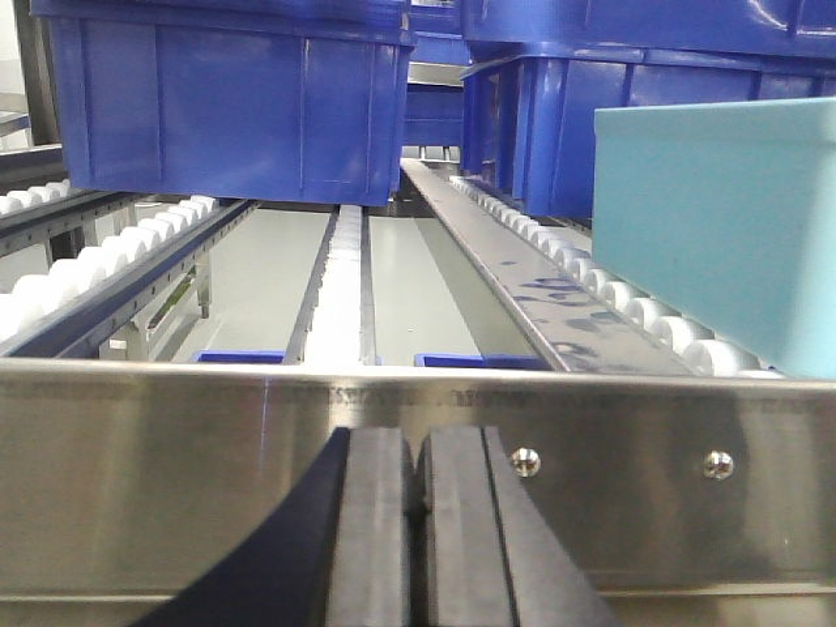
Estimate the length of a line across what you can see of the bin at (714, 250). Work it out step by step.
Actual span ~ 10.3 cm
Edges: (714, 103), (714, 332)
Span in the image = 332 - 103 = 229 px
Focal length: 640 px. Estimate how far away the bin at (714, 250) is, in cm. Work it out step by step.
Distance = focal length * actual span / span in the image = 640 * 10.3 / 229 = 28.8 cm
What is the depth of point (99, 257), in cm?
38.4
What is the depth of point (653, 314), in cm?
34.6
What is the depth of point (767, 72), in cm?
63.5
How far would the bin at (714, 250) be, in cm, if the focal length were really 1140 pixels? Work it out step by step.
Distance = focal length * actual span / span in the image = 1140 * 10.3 / 229 = 51.3 cm
